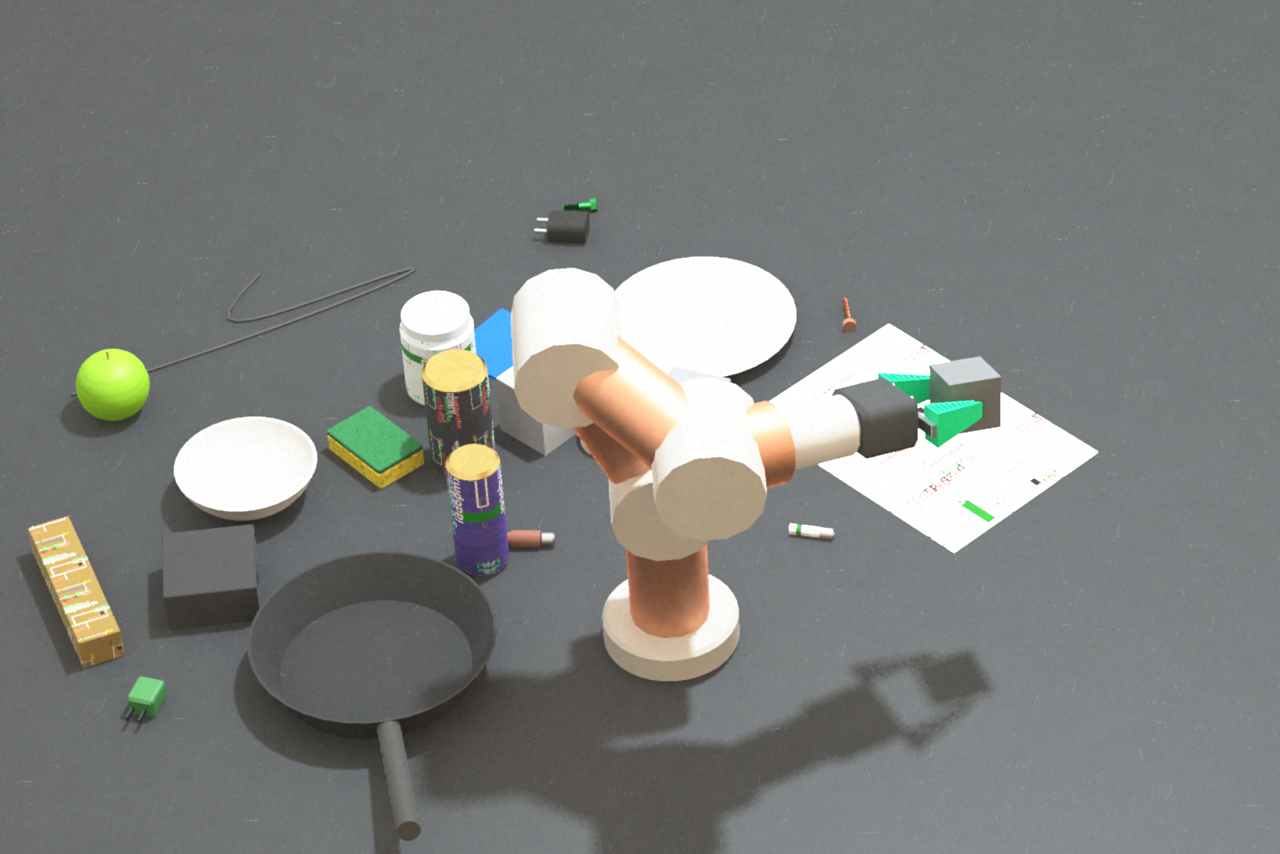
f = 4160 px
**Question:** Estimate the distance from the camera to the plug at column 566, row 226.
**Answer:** 449 cm.

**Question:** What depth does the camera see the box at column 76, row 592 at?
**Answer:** 407 cm.

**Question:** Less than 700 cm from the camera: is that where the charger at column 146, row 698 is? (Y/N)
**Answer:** Y.

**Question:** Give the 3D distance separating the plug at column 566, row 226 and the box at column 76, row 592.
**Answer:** 74 cm.

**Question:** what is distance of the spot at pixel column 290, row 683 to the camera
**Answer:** 400 cm.

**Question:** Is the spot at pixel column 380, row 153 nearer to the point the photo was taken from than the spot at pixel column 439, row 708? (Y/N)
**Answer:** N.

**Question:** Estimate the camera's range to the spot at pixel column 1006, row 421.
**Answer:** 425 cm.

